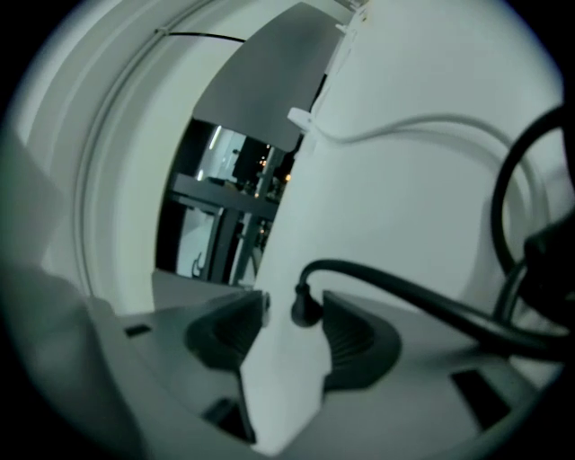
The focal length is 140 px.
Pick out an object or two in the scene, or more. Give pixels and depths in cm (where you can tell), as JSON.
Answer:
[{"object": "black plug", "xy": [307, 307], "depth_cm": 9.3}, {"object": "black cable", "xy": [422, 302]}]

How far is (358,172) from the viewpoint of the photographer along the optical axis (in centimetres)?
11.6

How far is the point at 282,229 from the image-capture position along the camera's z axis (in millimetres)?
260

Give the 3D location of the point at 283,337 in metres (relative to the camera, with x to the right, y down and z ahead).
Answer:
(-0.011, 0.145, 0.147)

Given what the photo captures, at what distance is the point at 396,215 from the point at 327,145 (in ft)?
0.53

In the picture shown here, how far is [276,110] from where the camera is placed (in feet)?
0.79

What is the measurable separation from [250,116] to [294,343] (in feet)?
1.27

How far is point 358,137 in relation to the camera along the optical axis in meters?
0.12

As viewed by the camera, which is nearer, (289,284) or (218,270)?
(289,284)

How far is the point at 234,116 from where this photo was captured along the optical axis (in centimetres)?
21.6

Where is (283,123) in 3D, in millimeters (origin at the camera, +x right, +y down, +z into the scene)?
(-19, -229, 255)

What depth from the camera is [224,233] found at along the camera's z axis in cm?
58.9

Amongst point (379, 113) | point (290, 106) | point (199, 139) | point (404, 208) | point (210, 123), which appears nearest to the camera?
point (404, 208)

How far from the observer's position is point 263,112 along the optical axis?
234mm

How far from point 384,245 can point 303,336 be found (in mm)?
120

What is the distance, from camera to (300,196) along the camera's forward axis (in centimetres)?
22.4

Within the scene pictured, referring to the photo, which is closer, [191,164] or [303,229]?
[303,229]

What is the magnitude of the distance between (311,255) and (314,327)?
0.247ft
